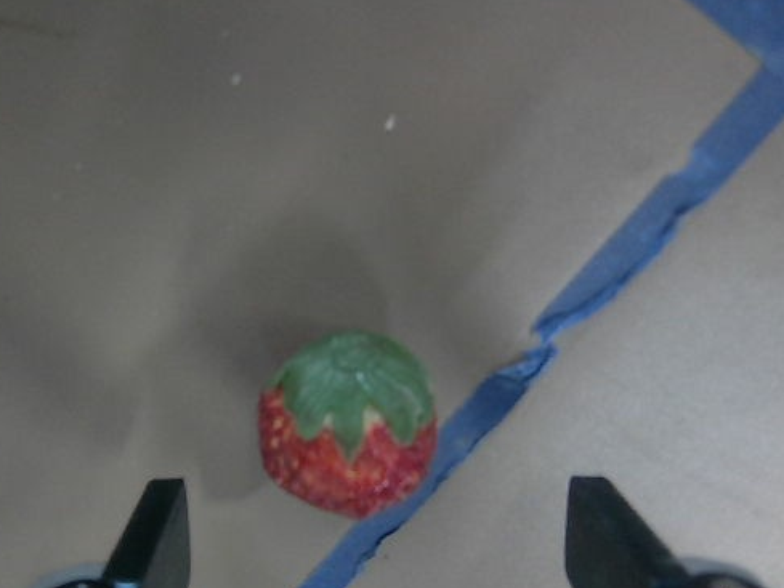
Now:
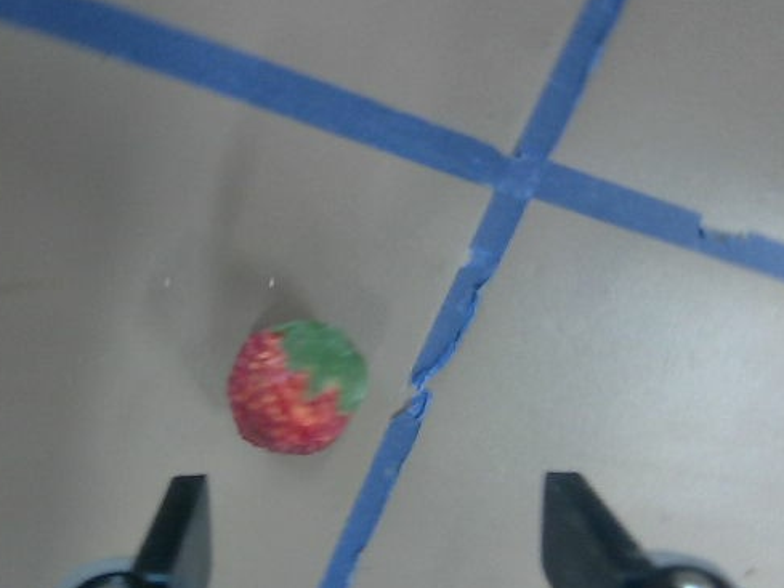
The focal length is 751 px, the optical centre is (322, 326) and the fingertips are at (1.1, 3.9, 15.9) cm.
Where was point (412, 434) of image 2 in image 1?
[509, 401]
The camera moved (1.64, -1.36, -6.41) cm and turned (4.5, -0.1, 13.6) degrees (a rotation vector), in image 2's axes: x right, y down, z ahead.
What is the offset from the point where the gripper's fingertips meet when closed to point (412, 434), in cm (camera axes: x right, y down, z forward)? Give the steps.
In image 1: (509, 401)
Lens distortion: small
With the camera's turn undone = (509, 401) rotated by (-4.5, 0.1, -13.6) degrees = (532, 414)
Parallax in x = 532 − 412 = 120 px
Pixels from centre = 532 − 322 = 210 px
Depth = (focal length × move right − pixels from centre × move ahead) ÷ parallax = (751 × 1.64 − 210 × (-6.41)) ÷ 120 = (1231.64 − (-1346.1)) ÷ 120 = 2577.74 ÷ 120 = 21.5 cm
Right of the camera = (x − centre x) × depth ÷ focal length = (412 − 322) × 21.5 ÷ 751 = 2.6 cm
Down from the camera = (y − centre y) × depth ÷ focal length = (434 − 326) × 21.5 ÷ 751 = 3.1 cm
Offset = (right, down, depth) − fingertips = (2.6, 3.1, 21.5) − (1.1, 3.9, 15.9) = (1.5, -0.8, 5.6) cm
Between the fingers? no
